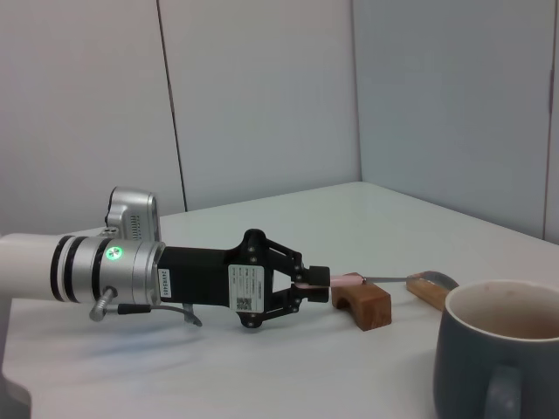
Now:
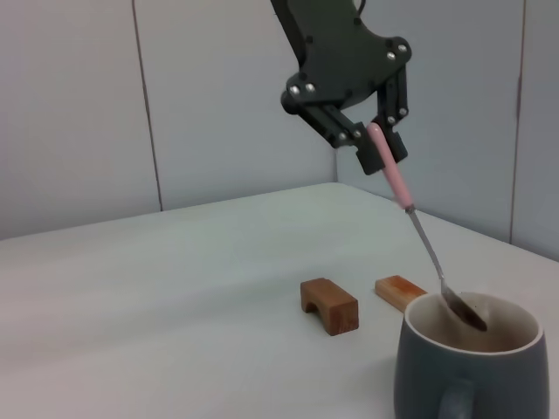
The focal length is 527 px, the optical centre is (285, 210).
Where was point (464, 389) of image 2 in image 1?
[511, 377]
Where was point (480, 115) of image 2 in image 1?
[511, 109]
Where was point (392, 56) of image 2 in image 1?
moved
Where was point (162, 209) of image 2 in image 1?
[186, 209]
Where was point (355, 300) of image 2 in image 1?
[388, 295]
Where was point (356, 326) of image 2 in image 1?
[389, 322]
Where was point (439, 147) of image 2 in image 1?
[468, 142]
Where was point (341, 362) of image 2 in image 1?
[376, 357]
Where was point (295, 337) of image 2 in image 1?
[327, 332]
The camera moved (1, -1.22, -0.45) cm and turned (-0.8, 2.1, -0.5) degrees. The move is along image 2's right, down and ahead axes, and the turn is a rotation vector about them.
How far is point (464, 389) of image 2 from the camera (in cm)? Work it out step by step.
Match in image 1: (511, 377)
Lens distortion: small
Without the rotation = (511, 377) rotated by (0.8, -2.1, 0.5) degrees = (486, 368)
Shift in x = 486 - 464 = 22 px
Pixels from centre = 486 - 285 = 201 px
Depth = (focal length * move right - pixels from centre * move ahead) / shift = (527 * 1 - 201 * (-0.45)) / 22 = (527 - (-90.45)) / 22 = 617.45 / 22 = 28.1 cm
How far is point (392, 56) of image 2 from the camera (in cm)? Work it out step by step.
Match in image 1: it moved, so can't triangulate
Depth ~ 34.8 cm
